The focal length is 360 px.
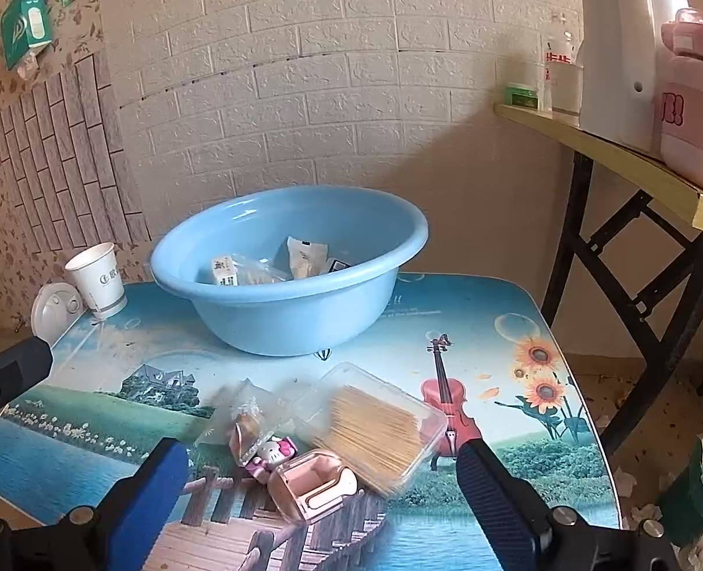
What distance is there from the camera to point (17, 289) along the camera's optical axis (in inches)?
43.03

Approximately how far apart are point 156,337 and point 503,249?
0.752 m

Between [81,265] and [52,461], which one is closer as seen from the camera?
[52,461]

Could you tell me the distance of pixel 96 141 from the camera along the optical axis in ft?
2.433

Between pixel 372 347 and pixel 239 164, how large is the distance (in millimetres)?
634

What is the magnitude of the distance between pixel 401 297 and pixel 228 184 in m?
0.601

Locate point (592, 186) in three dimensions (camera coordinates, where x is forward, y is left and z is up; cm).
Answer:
(57.1, -47.7, 21.4)

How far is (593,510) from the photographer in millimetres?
160

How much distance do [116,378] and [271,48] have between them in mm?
684

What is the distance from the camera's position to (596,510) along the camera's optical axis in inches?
6.26

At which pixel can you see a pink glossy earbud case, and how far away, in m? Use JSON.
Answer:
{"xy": [313, 485], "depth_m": 0.173}

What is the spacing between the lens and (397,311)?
36.0 centimetres

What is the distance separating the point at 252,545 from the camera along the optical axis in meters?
0.159

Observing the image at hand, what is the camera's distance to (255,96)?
26.87 inches

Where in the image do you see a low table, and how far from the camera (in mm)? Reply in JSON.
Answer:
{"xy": [438, 570], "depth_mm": 145}

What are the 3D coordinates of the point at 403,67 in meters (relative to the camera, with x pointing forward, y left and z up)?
(0.622, -0.111, 0.446)

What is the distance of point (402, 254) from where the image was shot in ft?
0.836

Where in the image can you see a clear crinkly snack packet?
(243,410)

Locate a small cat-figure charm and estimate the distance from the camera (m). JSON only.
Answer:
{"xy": [270, 456], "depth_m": 0.195}

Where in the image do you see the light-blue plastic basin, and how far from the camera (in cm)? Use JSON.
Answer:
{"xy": [290, 325], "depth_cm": 26.3}

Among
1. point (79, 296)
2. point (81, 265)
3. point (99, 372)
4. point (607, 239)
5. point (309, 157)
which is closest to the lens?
point (99, 372)

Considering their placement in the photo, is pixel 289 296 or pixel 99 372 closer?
pixel 289 296
